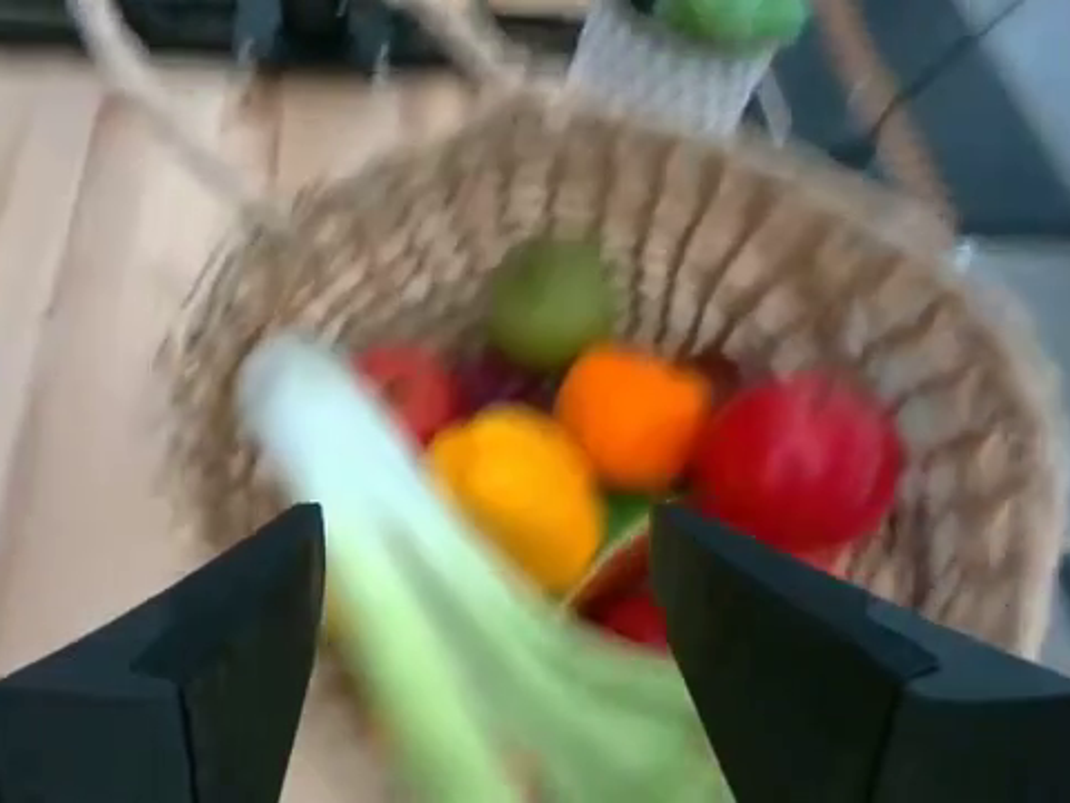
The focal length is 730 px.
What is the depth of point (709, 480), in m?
0.333
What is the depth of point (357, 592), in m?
0.224
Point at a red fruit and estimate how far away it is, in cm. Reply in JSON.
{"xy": [799, 460], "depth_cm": 30.1}
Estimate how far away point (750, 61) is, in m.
0.461
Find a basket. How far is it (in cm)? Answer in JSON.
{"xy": [665, 76], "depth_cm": 47.9}
